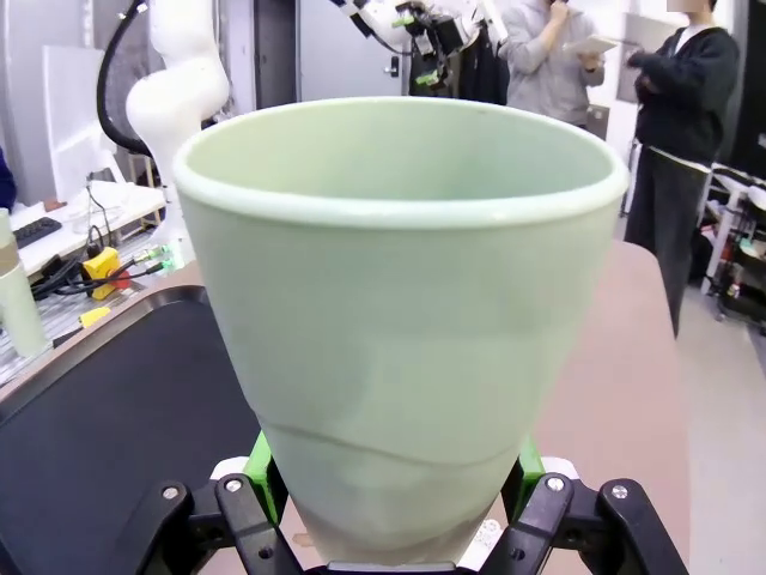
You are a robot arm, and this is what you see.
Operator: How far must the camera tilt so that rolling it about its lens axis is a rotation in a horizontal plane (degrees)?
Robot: 60
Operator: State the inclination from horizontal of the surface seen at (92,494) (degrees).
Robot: 1
